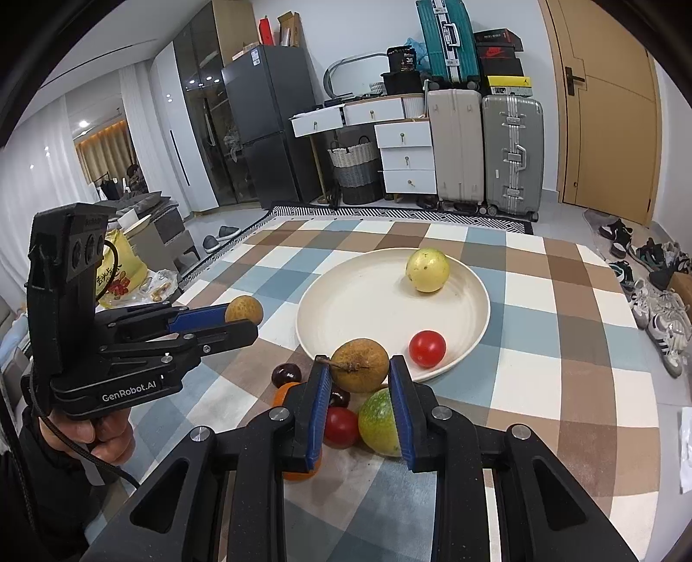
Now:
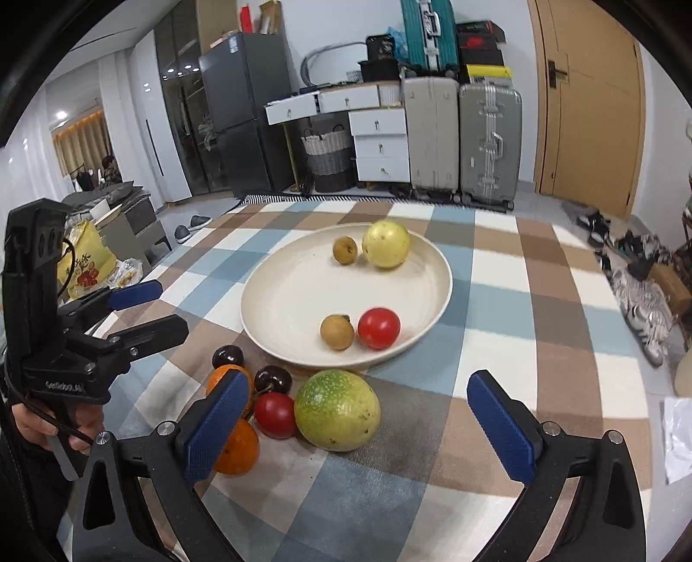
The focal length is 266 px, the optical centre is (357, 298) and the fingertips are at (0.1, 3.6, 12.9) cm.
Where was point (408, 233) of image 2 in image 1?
[446, 258]
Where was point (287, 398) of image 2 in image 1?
[348, 412]
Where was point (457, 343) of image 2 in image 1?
[493, 361]
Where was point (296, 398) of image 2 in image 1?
[362, 411]
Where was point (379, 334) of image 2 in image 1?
[429, 354]
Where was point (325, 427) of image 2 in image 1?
[390, 436]
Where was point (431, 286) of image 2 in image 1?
[471, 309]
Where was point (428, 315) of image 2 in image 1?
[469, 337]
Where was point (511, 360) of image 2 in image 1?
[540, 375]
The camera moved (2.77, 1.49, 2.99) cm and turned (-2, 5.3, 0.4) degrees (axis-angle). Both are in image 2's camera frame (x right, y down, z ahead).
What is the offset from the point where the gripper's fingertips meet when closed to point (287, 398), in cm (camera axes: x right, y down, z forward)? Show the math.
Same point in image 1: (348, 412)
Lens distortion: too large to triangulate
Depth by eye ≈ 18.9 cm
Right of the camera ≈ -5.4 cm
Down from the camera ≈ 7.7 cm
From the fingertips = (right, down, depth) − fingertips = (-5.4, 7.7, 18.9) − (0.1, 3.6, 12.9) = (-5.5, 4.1, 6.0) cm
Between the fingers? no
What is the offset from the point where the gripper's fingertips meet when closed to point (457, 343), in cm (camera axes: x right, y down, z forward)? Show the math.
Same point in image 1: (493, 361)
Lens distortion: too large to triangulate
Depth by eye ≈ 23.8 cm
Right of the camera ≈ 9.5 cm
Down from the camera ≈ 4.3 cm
From the fingertips = (right, down, depth) − fingertips = (9.5, 4.3, 23.8) − (0.1, 3.6, 12.9) = (9.4, 0.7, 10.9) cm
Between the fingers? no
